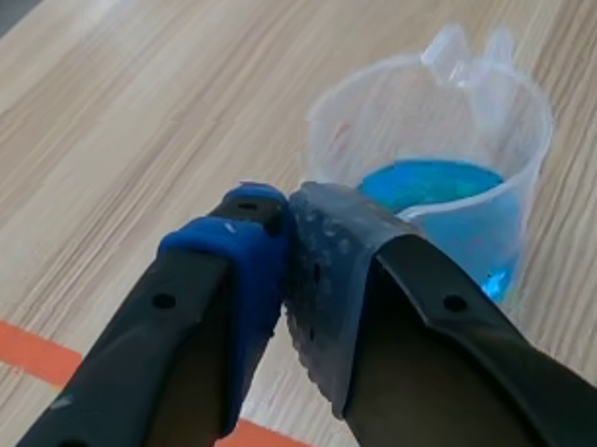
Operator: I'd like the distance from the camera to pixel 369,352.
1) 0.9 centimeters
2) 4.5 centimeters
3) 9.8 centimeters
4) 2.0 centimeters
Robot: 3
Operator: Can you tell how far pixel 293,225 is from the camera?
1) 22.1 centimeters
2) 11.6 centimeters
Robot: 2
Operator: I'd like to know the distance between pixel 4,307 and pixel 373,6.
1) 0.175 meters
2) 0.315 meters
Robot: 2
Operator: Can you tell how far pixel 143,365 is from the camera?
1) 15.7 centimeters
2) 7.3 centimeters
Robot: 2
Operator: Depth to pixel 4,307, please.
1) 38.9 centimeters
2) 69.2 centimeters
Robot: 1
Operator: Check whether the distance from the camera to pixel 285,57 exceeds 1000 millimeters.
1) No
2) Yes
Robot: 1
